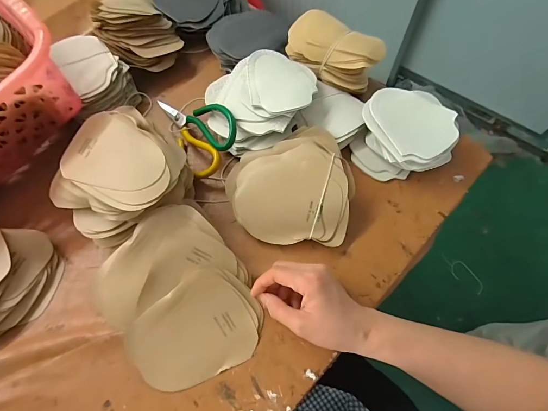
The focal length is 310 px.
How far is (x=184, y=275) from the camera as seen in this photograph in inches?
14.10

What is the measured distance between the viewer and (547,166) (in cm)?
123.4

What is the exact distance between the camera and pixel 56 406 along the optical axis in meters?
0.341

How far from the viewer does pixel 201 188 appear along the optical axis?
1.487ft

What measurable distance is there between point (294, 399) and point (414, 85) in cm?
138.4

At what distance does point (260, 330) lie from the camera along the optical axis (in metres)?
0.368

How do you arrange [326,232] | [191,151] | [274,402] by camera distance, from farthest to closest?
[191,151] > [326,232] > [274,402]

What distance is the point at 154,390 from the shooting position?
13.53 inches

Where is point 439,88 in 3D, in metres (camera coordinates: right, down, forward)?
(0.679, -0.479, 1.257)

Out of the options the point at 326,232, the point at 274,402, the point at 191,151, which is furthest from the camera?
the point at 191,151

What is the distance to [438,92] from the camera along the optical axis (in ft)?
4.144

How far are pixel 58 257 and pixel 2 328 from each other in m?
0.096

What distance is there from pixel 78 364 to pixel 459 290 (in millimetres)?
1097

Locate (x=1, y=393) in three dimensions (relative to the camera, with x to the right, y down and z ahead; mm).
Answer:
(-307, 212, 347)

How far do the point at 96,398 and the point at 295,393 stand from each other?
8.74 inches

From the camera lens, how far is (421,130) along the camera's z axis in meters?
0.419

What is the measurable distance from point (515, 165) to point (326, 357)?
1.388 metres

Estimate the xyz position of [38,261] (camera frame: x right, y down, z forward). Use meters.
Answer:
(-0.303, 0.072, 0.398)

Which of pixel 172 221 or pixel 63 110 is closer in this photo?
pixel 172 221

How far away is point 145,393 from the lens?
344 millimetres

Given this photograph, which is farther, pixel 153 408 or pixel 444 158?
pixel 444 158

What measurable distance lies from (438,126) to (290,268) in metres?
0.285

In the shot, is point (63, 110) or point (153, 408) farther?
point (63, 110)
